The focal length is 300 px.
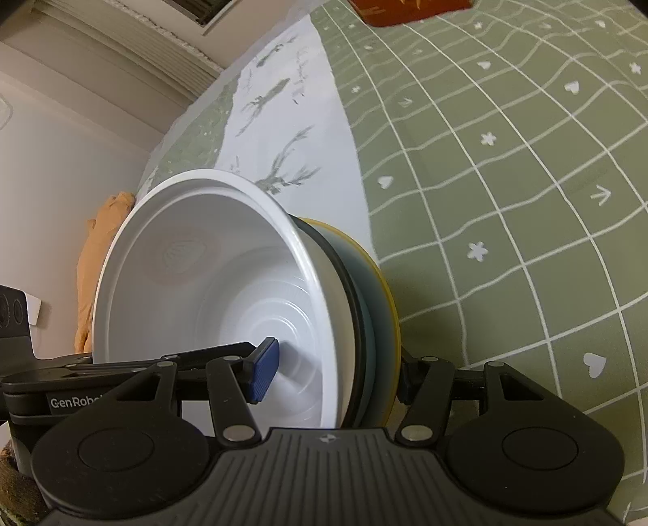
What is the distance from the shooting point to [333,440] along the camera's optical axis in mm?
54

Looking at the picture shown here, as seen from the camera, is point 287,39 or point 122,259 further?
point 287,39

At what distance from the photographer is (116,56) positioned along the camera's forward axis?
1368mm

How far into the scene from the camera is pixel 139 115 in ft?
5.12

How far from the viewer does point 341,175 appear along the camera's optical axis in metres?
0.30

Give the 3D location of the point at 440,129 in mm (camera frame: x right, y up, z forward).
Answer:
(103, 131, 238)

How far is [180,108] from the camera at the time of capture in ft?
6.09

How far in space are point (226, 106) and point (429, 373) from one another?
0.87 metres

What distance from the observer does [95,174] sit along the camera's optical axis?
1.26m

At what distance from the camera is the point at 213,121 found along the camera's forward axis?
2.461 ft

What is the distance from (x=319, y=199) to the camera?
308 millimetres

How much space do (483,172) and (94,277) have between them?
1387mm

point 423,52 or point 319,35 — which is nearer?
point 423,52

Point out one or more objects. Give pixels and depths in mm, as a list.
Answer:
- green checked cloth [506, 161]: 188 mm
- white bowl [211, 283]: 159 mm

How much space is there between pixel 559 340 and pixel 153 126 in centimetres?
225.8

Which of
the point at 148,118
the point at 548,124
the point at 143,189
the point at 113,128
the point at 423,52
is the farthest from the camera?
the point at 148,118

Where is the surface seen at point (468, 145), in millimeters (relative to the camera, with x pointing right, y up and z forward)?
(117, 107, 214)

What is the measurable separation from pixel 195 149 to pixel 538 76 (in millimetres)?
826
